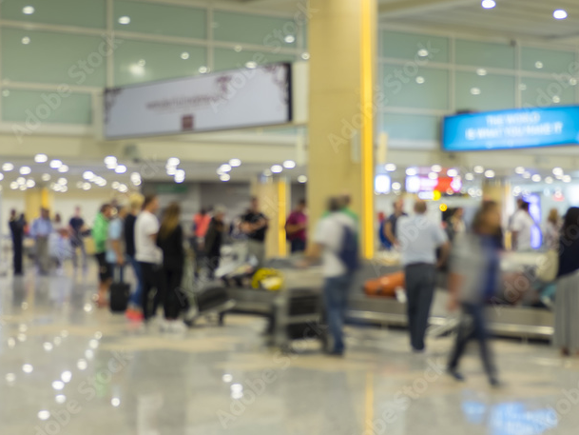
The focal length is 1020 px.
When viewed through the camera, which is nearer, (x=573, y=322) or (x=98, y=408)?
(x=98, y=408)

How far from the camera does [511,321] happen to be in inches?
476

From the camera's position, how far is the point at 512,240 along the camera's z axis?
1917cm

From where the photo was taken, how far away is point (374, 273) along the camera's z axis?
585 inches

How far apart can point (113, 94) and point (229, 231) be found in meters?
8.67

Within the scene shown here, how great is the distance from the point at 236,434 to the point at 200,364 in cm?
348

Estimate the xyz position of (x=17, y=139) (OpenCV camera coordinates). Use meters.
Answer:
(-6.13, -1.75, 23.21)

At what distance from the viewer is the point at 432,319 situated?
13.1 metres

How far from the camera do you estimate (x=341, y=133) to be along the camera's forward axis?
638 inches

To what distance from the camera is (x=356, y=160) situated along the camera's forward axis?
635 inches

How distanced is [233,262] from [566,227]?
278 inches

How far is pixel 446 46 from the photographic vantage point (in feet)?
96.3

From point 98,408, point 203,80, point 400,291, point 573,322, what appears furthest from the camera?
point 203,80

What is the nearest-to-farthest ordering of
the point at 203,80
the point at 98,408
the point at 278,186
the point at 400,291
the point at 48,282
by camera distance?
the point at 98,408 → the point at 400,291 → the point at 203,80 → the point at 48,282 → the point at 278,186

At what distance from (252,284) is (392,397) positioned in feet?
23.3

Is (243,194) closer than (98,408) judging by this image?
No

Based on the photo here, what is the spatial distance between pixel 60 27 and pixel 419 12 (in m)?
9.04

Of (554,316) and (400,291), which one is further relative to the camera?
(400,291)

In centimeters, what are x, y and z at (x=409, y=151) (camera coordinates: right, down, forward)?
(334, -183, 2835)

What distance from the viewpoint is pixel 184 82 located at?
2129 centimetres

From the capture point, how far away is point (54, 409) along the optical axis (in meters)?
7.59

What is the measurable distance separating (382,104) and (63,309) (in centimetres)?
1409

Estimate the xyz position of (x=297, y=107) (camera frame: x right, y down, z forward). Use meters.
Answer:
(0.14, -1.95, 18.10)
